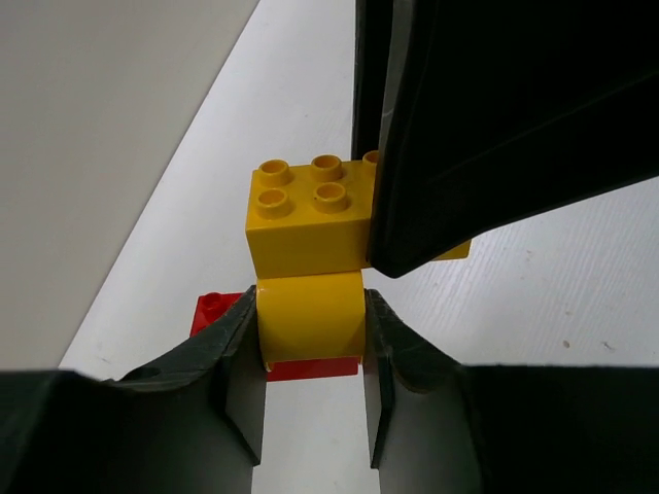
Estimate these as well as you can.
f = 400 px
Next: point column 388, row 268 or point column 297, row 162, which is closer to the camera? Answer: Point column 388, row 268.
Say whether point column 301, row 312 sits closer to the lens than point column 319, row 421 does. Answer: Yep.
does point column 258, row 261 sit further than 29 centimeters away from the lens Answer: Nope.
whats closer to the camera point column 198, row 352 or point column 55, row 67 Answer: Point column 198, row 352.
